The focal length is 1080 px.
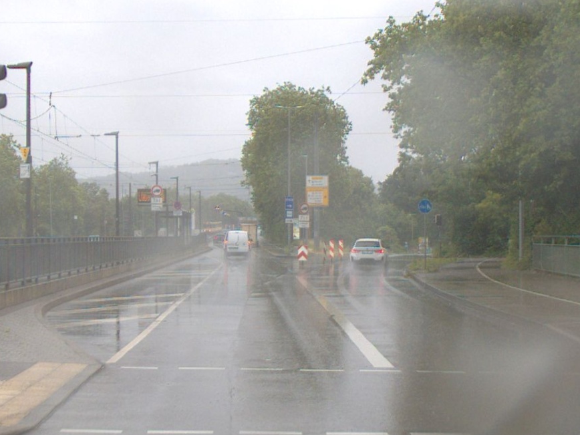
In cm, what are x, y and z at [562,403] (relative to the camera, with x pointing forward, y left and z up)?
(996, -251, -164)

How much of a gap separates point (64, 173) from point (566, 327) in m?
9.61

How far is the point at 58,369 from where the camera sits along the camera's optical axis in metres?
11.8

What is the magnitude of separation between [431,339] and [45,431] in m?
39.8

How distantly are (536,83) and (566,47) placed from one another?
230 inches

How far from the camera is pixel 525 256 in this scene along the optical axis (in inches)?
1714

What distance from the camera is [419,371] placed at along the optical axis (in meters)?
47.0

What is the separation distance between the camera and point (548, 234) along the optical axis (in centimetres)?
4104

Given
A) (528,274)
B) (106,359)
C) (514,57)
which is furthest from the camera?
(528,274)

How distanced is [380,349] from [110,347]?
3.65 meters

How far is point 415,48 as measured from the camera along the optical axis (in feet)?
127

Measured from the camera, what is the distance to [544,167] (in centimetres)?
3792

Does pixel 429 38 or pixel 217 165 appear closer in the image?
pixel 429 38

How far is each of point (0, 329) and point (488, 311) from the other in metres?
10.6

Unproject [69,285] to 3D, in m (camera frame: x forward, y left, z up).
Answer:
(26.74, 5.47, -1.62)

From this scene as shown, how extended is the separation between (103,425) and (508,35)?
31984mm

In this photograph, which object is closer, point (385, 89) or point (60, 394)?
point (60, 394)

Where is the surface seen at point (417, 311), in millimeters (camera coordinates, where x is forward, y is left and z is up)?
(47077, -5585, -3881)

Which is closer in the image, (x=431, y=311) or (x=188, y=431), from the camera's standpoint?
(x=188, y=431)

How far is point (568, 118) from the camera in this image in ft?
115

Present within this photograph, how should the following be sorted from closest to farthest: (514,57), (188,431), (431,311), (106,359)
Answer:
1. (188,431)
2. (106,359)
3. (514,57)
4. (431,311)

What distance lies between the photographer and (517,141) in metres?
35.6

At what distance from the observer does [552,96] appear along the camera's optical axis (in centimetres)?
3491
